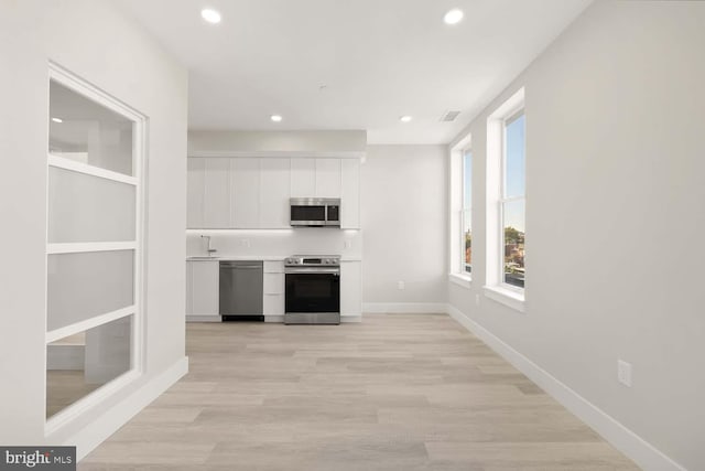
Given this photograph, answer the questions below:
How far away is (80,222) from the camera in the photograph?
6.86 feet

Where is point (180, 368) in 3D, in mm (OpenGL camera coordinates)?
(-1416, -1094, -3119)

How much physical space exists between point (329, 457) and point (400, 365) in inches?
61.7

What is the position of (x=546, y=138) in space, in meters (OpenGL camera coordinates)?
(1.49, 0.74, -2.91)

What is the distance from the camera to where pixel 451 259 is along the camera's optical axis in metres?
5.77

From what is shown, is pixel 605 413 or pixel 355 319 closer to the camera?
pixel 605 413

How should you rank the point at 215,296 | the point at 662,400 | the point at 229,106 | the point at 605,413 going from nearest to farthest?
the point at 662,400 → the point at 605,413 → the point at 229,106 → the point at 215,296

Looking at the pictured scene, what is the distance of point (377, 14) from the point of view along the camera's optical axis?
97.4 inches

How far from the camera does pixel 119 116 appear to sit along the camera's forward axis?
245 cm

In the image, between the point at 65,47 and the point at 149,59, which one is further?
the point at 149,59

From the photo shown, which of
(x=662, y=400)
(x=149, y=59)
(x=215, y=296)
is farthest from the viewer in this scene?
(x=215, y=296)

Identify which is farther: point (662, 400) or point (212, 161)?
point (212, 161)

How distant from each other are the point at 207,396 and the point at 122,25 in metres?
2.53

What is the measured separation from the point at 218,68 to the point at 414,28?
5.62 ft

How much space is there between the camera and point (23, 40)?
64.2 inches

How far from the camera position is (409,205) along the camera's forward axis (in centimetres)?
597

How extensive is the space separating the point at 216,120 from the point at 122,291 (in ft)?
9.48

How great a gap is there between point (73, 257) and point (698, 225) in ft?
9.87

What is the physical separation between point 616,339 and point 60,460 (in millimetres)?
2935

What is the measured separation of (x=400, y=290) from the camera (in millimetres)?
5945

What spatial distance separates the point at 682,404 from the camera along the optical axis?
1.71m

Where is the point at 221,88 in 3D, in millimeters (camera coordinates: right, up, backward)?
(-1279, 1436, -3723)

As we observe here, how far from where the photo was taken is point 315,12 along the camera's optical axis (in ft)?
8.07
